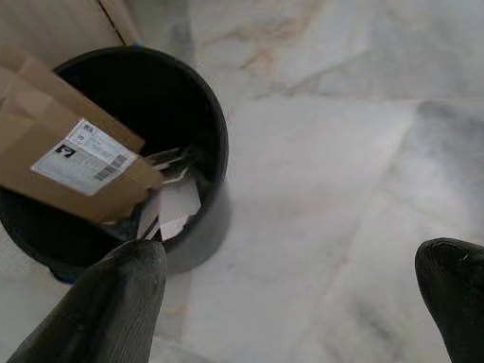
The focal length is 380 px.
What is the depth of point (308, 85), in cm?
73.8
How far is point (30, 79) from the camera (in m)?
0.46
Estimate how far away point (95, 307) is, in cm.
6.5
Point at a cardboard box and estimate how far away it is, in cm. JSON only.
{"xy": [24, 131], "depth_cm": 40.5}
